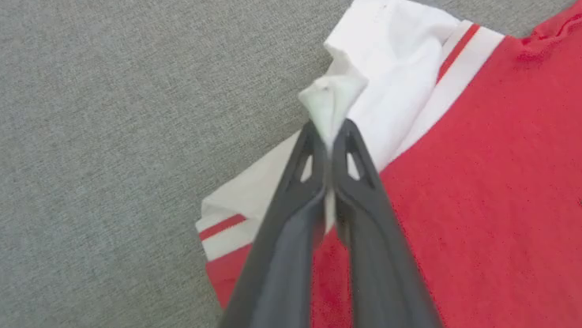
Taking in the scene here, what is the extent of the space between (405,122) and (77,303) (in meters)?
0.155

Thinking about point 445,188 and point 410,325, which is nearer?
point 410,325

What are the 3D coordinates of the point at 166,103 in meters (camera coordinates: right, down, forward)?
(-0.059, -0.029, 0.183)

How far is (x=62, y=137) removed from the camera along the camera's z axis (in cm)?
18.4

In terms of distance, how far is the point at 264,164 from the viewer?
0.549 feet

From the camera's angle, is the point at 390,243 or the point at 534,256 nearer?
the point at 390,243

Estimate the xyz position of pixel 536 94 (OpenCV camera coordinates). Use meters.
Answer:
(0.114, -0.032, 0.168)

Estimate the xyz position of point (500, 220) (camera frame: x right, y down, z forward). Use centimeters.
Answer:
(8.8, 2.4, 16.1)

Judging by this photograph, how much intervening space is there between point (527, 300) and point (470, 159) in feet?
0.196

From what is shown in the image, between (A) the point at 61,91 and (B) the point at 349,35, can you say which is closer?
(B) the point at 349,35

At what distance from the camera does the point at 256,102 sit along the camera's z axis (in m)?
0.179

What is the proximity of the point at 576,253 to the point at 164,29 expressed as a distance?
0.214m

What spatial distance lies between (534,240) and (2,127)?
0.247 metres

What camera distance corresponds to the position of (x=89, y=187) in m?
0.179

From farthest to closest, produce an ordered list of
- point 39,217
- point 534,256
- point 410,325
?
point 39,217
point 534,256
point 410,325

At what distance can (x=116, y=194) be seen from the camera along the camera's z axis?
6.97 inches

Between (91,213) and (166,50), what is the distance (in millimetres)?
82

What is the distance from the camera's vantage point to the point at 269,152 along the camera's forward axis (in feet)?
0.564

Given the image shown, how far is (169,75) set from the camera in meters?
0.185

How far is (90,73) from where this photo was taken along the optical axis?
190mm

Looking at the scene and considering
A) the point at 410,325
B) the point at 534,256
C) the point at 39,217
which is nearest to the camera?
the point at 410,325

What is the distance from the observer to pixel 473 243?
0.160 metres

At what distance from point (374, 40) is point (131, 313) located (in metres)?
0.153
